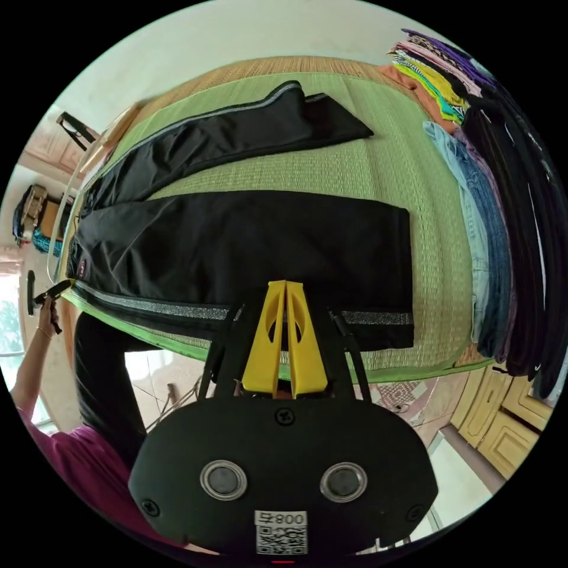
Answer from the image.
Looking through the camera, the spot at pixel 368,342 is about 0.17 metres away.
Looking through the camera, the spot at pixel 243,424 is about 0.04 metres away.
Looking through the camera, the spot at pixel 267,152 is about 0.21 metres away.
Looking through the camera, the spot at pixel 327,145 is about 0.20 metres away.
Looking through the camera, the spot at pixel 360,206 is about 0.19 metres away.
Looking through the camera, the spot at pixel 157,266 is about 0.20 metres away.
